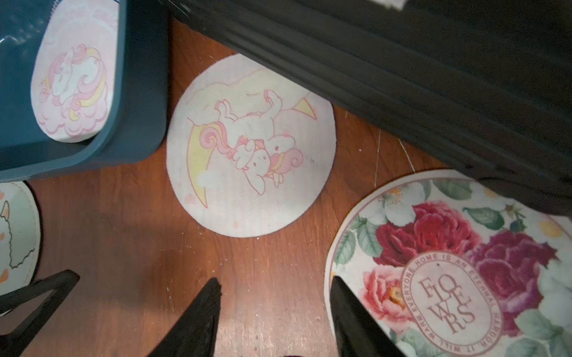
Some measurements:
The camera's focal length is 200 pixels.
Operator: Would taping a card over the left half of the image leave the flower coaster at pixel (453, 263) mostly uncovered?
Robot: Yes
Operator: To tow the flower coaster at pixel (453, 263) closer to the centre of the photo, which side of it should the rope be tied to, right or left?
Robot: Left
